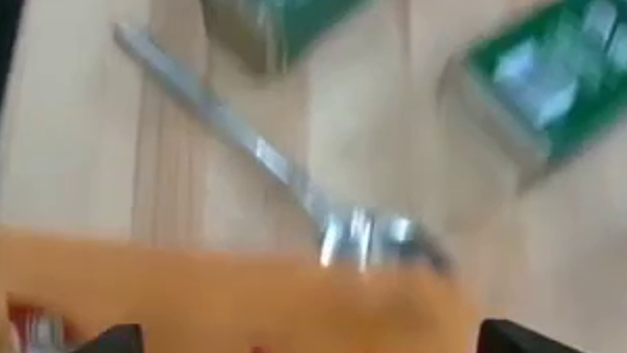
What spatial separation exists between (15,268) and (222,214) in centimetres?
8.8

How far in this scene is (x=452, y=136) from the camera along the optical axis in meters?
0.30

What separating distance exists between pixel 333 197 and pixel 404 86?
64 mm

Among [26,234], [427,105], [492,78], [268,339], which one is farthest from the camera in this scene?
[427,105]

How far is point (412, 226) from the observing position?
0.27 m

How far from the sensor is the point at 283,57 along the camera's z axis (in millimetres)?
303

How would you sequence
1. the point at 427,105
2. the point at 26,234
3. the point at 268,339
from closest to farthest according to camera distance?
the point at 26,234, the point at 268,339, the point at 427,105

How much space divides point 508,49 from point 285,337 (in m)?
0.15

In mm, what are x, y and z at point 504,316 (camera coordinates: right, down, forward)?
(74, 55, 269)

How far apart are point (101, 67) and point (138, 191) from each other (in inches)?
2.65

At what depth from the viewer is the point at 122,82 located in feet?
1.03

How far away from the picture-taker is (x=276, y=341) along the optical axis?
257mm

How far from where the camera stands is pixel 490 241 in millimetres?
283

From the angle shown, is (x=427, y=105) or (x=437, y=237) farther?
(x=427, y=105)

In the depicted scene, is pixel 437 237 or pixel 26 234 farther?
pixel 437 237

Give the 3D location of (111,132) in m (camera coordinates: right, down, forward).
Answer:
(-0.090, -0.019, 0.302)

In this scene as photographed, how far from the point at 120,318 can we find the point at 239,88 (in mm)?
118

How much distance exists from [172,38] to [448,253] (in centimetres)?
16.1

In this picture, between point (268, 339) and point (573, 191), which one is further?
point (573, 191)

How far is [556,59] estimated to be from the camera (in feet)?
0.94

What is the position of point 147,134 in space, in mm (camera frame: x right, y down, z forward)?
(-74, -18, 302)

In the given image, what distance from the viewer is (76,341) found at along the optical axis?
24.3 centimetres

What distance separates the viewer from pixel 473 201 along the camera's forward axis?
0.954ft
